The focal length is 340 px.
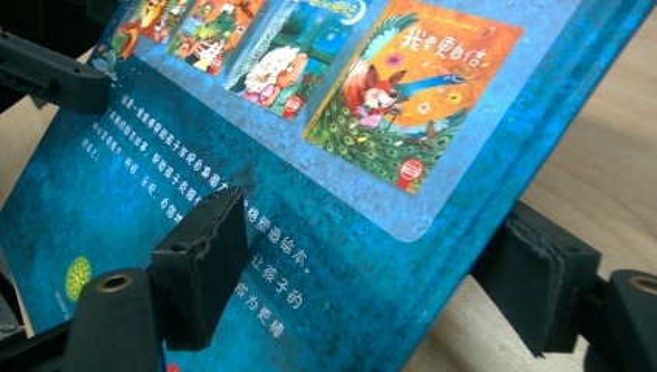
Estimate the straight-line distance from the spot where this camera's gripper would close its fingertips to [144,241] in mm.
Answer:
73

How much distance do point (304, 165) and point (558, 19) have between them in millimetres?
72

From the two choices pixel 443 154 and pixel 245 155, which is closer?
pixel 443 154

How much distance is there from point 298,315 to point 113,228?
0.295 ft

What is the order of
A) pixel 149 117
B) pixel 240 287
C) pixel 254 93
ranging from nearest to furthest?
pixel 240 287 → pixel 254 93 → pixel 149 117

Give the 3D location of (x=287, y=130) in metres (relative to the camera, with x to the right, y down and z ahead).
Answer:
(-0.012, -0.017, 0.102)

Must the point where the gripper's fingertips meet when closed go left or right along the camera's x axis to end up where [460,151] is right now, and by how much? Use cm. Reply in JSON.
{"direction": "right", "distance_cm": 2.1}

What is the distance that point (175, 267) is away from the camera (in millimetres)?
64

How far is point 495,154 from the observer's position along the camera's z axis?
0.071 meters

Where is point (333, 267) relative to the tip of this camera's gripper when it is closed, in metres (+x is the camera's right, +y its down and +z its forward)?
(-0.007, 0.013, -0.031)

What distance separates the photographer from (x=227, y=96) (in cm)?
12.8

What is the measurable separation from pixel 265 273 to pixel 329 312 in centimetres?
2.1

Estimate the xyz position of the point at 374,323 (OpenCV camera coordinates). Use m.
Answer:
(0.010, 0.031, 0.075)

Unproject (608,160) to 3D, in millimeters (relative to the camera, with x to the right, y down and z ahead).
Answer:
(134, -12, 159)

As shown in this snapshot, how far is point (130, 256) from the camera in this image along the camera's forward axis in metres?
0.118

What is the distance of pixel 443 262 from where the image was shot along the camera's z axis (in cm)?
7.3

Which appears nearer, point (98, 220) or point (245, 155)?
point (245, 155)

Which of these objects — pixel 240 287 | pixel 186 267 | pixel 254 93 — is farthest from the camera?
pixel 254 93

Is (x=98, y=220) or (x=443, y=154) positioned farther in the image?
(x=98, y=220)

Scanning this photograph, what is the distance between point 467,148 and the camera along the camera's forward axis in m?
0.074

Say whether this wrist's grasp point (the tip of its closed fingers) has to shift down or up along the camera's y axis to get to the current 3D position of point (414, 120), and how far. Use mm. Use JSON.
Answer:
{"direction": "up", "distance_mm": 22}

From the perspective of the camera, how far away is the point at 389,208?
0.257 ft

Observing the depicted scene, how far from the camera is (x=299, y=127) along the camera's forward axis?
0.101 meters

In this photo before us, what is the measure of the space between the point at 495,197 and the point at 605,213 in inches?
4.57

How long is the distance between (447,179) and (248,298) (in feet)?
0.194

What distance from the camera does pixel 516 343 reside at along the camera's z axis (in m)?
0.134

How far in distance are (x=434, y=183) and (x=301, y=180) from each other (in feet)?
0.147
